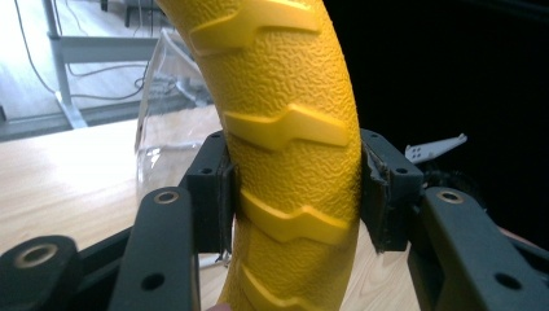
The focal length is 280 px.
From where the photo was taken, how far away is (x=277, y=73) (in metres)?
0.075

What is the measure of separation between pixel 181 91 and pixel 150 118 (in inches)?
3.83

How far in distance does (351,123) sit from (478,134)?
1296 millimetres

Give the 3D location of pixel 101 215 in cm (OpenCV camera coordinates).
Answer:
(-22.5, 7.8, 36.3)

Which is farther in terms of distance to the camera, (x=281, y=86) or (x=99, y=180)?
(x=99, y=180)

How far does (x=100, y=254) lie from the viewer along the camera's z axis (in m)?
0.068

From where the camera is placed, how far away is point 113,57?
170.0 cm

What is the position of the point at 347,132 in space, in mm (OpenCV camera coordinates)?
(22, -7, 83)

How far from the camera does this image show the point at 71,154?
1.430ft

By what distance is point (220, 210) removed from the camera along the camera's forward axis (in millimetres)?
82

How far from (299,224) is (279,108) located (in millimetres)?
34

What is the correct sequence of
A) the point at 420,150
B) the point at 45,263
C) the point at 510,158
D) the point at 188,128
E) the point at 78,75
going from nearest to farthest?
the point at 45,263 < the point at 188,128 < the point at 420,150 < the point at 510,158 < the point at 78,75

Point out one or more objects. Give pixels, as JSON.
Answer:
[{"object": "yellow ring", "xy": [291, 149]}]

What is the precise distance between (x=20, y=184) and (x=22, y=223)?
0.235 feet

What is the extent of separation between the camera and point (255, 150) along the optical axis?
8.2cm

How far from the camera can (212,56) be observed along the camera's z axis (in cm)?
7.9

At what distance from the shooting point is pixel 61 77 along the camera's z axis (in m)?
1.509
